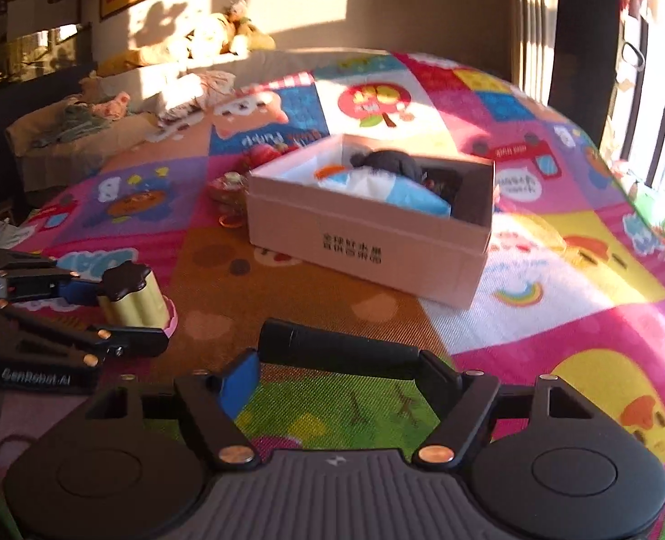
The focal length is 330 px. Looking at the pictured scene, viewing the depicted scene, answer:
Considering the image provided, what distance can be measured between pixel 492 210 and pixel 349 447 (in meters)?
0.188

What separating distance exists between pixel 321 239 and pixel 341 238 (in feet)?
0.058

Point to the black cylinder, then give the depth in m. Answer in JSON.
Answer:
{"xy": [339, 343], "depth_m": 0.131}

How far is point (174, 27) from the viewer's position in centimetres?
143.8

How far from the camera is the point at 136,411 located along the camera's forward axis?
0.066 m

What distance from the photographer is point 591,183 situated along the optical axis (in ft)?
1.429

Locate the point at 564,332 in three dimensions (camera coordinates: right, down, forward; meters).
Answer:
(0.181, 0.048, 0.216)

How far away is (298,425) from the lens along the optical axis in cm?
16.3

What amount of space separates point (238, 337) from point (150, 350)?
0.060 m

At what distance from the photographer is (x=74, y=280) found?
0.180 m

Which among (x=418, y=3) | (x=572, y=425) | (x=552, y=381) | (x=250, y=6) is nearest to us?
(x=572, y=425)

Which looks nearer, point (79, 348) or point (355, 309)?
point (79, 348)

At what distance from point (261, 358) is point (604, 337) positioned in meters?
0.263

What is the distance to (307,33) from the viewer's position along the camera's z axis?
1278 mm

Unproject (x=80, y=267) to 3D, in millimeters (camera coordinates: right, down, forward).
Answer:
(-247, -4, 265)

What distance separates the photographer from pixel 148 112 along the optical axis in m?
1.392

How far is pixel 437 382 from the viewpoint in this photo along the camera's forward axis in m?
0.108

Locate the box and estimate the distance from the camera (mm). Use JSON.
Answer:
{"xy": [368, 245], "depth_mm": 246}

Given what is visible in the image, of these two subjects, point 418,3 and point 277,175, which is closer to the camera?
point 277,175
